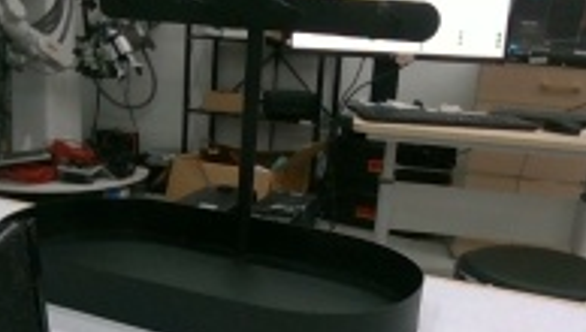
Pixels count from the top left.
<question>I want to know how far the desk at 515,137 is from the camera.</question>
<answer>It's about 146.8 centimeters away.</answer>
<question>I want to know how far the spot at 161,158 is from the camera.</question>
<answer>It's about 340.5 centimeters away.</answer>
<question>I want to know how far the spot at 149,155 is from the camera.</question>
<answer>It's about 353.1 centimeters away.</answer>
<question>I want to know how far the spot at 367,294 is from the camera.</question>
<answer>It's about 45.5 centimeters away.</answer>
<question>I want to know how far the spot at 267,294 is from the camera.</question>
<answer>It's about 44.2 centimeters away.</answer>
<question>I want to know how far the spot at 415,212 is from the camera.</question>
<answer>It's about 196.4 centimeters away.</answer>
